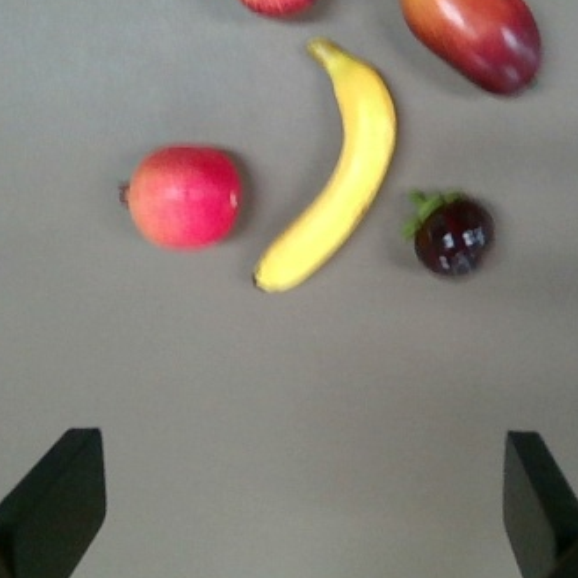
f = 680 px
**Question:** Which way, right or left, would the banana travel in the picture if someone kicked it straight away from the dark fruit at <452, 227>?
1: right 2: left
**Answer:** 2

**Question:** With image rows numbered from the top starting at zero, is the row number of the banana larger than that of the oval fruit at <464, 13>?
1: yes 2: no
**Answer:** 1

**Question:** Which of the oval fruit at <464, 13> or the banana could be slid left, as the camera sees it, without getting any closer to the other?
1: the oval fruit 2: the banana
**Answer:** 2

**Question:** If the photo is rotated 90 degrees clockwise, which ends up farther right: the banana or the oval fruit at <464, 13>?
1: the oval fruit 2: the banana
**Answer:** 1

